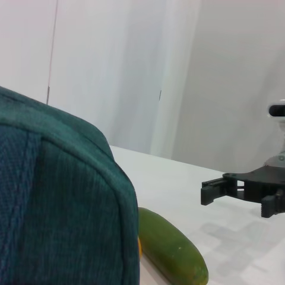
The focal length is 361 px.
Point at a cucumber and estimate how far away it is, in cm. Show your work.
Position in the image: (170, 250)
Endpoints: (153, 263), (184, 235)
Apparent span = sqrt((184 - 153)^2 + (263 - 235)^2) = 42 px
Physical span ≈ 4.8 cm
Distance = focal length * physical span / apparent span = 361 * 4.8 / 42 = 41.3 cm
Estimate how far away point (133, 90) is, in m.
1.16
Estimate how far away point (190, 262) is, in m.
0.39
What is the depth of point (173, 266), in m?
0.39
